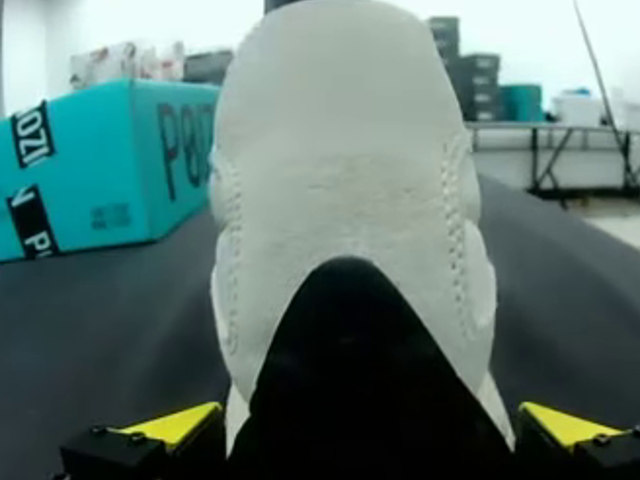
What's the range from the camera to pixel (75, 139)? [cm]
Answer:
Around 34.3 centimetres.
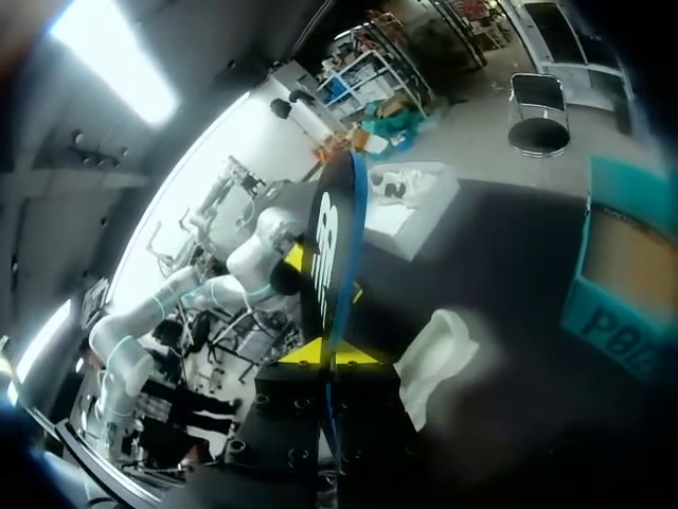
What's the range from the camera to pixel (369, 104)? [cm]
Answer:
Around 294.4 centimetres.
